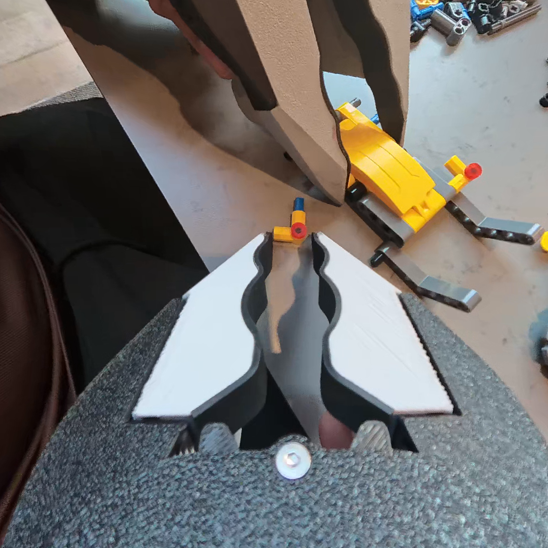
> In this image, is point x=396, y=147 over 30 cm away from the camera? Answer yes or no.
no
